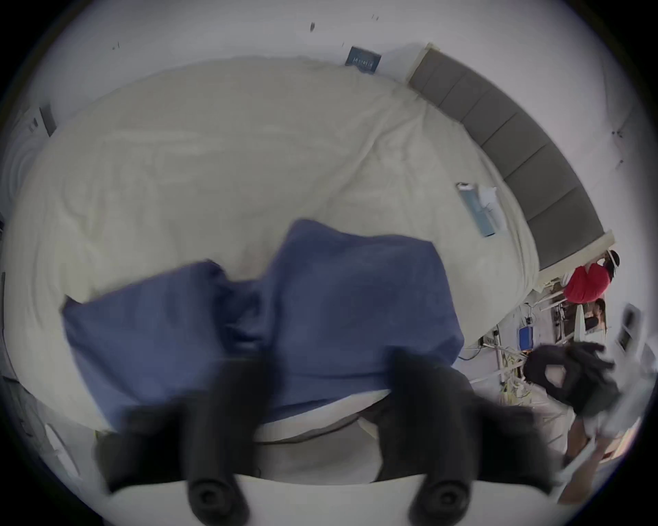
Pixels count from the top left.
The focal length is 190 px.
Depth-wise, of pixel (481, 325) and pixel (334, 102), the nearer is pixel (481, 325).
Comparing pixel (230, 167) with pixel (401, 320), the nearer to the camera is pixel (401, 320).
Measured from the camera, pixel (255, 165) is 10 inches away.
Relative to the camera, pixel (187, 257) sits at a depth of 7 inches.
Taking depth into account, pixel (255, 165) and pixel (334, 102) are 16 inches apart.
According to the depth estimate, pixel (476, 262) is 13 inches from the camera.
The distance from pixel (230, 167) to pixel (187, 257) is 6 inches.
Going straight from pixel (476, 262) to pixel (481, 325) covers 5 inches.
